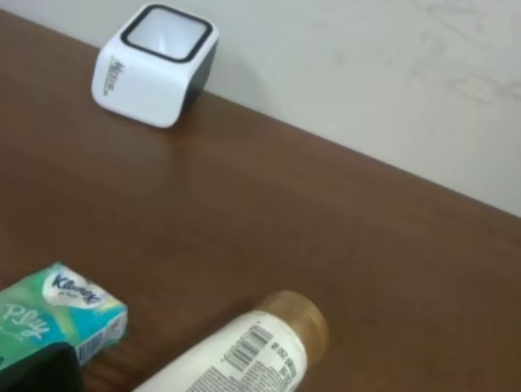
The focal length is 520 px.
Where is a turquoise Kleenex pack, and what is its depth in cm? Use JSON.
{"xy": [55, 309], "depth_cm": 26.0}
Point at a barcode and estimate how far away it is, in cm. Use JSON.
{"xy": [243, 352], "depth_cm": 25.9}
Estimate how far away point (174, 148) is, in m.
0.499
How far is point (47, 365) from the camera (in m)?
0.084
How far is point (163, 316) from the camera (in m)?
0.319
